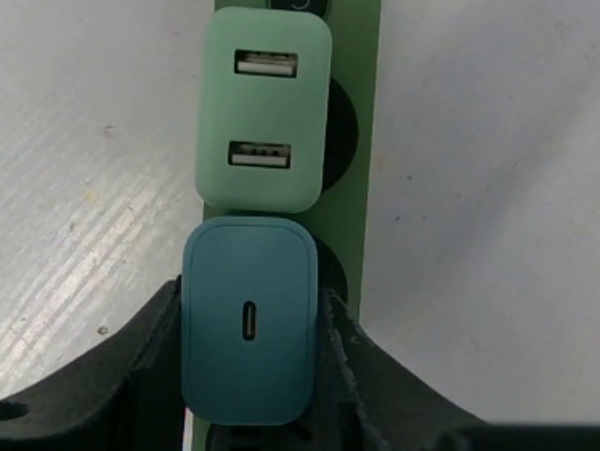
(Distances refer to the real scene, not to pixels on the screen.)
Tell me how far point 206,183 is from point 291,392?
4.6 centimetres

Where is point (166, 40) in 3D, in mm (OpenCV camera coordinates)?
(-42, -58, 195)

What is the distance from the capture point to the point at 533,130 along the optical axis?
0.679 feet

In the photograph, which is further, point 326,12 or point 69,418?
point 326,12

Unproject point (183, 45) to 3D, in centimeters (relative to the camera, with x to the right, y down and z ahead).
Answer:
(-3.6, -5.6, 19.5)

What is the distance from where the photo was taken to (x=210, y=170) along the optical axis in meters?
0.12

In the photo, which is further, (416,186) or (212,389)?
(416,186)

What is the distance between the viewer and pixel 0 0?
18.9 centimetres

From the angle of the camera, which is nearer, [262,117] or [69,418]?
[69,418]

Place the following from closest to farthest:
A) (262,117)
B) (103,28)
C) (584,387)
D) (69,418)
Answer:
(69,418)
(262,117)
(103,28)
(584,387)

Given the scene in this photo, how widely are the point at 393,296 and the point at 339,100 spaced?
71 millimetres

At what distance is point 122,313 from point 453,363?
0.11m

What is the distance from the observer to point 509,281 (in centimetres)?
21.0

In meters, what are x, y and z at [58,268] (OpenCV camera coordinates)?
(-0.077, 0.014, 0.197)

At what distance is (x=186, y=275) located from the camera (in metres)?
0.12

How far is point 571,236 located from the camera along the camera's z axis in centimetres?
21.1

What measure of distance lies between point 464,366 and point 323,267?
0.231 feet

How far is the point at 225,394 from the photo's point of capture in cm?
12.8

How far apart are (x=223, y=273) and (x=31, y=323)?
0.10m

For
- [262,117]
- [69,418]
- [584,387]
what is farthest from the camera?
[584,387]

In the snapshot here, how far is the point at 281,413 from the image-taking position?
12.9 cm

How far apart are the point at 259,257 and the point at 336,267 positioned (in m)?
0.05

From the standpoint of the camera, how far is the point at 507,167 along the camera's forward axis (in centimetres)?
20.7
